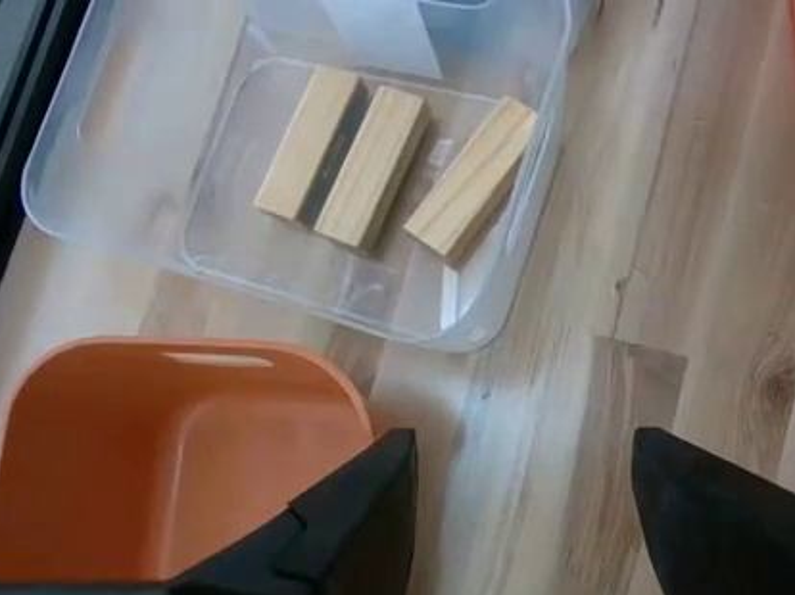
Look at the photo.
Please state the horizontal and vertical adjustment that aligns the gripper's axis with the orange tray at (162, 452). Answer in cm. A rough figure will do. left 15 cm, then down 9 cm
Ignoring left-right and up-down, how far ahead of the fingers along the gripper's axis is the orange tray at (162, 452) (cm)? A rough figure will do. around 16 cm
